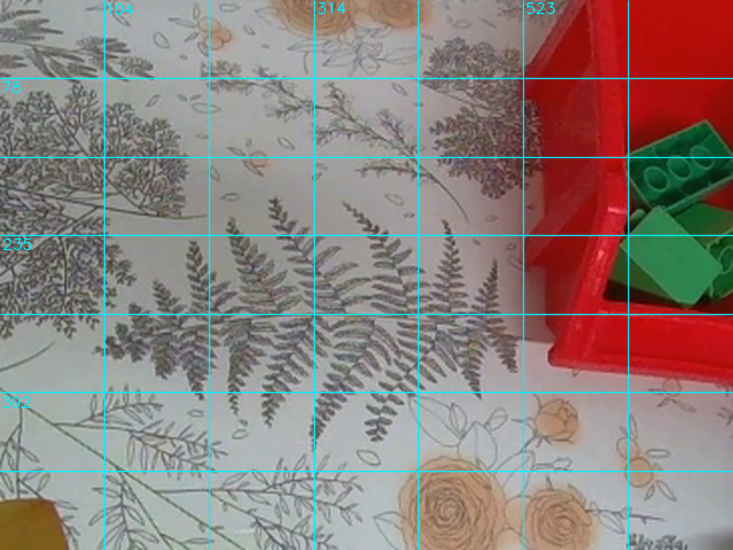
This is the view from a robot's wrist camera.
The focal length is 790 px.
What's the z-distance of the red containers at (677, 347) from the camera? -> About 11.5 in.
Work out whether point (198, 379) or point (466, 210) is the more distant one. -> Point (466, 210).
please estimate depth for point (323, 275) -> About 12.4 in.
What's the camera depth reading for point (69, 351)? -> About 11.2 in.
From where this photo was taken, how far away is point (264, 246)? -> About 12.4 in.
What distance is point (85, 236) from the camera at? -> About 11.9 in.
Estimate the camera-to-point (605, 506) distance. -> About 11.8 in.
